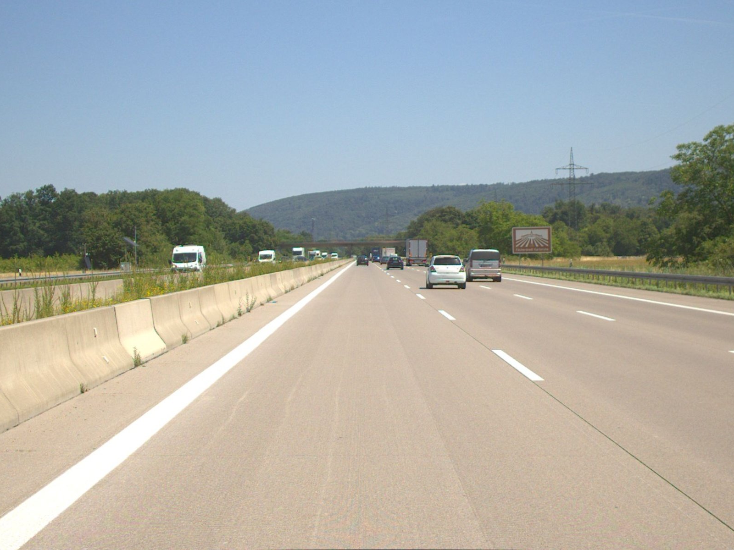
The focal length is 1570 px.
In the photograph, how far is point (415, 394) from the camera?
1696 centimetres

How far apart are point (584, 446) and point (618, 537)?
4.09 m

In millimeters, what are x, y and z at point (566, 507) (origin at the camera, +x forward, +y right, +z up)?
(9430, 1201, -1387)

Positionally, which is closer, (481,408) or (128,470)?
(128,470)

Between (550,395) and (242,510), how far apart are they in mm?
8017

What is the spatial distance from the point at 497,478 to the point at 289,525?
2314 mm

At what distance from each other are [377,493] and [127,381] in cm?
900

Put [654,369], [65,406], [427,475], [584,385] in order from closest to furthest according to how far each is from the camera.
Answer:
1. [427,475]
2. [65,406]
3. [584,385]
4. [654,369]

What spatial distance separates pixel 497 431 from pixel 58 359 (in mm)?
5039

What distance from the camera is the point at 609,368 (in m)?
20.9

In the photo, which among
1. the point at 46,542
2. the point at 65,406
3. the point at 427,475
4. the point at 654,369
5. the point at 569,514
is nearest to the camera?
the point at 46,542

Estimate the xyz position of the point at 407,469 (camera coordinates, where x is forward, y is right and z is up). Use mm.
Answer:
(11082, 285, -1364)

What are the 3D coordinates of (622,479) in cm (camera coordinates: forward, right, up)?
(1062, 173, -138)

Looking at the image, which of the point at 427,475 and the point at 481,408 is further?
the point at 481,408

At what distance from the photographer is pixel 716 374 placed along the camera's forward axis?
64.9 feet

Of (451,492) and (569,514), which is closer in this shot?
(569,514)

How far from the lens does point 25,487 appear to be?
10.1 meters

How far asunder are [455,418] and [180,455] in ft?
11.8

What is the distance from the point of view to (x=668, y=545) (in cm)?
820

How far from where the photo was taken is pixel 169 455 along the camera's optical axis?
38.5 feet

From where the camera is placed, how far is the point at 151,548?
8.12m

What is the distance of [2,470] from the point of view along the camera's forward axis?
10.9 metres

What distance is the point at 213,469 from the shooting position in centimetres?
1105
